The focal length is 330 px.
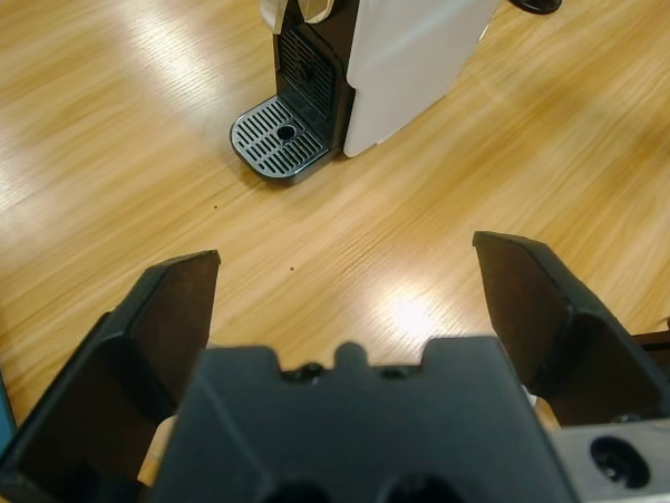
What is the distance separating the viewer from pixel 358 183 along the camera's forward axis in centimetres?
36.3

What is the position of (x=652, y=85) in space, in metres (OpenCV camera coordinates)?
(0.477, -0.250, 0.489)

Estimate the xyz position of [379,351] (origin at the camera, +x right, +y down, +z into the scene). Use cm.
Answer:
(4.2, 9.4, 30.4)

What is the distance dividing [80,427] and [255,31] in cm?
46.3

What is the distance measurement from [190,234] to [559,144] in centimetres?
44.8

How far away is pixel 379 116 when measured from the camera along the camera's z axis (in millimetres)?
334

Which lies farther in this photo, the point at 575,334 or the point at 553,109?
the point at 553,109

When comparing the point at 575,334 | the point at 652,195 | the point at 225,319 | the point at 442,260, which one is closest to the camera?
the point at 575,334

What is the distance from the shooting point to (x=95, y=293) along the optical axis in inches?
11.40

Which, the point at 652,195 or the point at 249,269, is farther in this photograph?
the point at 652,195

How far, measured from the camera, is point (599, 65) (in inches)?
19.08

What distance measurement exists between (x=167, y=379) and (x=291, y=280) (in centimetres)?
23.4

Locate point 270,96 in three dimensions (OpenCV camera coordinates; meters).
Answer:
(-0.072, -0.173, 0.387)

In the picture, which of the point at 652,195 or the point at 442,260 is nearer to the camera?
the point at 442,260

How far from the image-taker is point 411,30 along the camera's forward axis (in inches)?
10.18

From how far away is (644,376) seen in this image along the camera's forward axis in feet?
0.19

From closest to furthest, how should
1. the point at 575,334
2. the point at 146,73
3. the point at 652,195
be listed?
the point at 575,334, the point at 146,73, the point at 652,195

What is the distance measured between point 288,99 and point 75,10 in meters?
0.28

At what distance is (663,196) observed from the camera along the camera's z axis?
41.6 centimetres

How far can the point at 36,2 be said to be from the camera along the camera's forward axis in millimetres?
389

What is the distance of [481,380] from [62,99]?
0.46 meters

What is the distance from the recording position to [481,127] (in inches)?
16.25

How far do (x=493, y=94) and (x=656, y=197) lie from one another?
247 millimetres
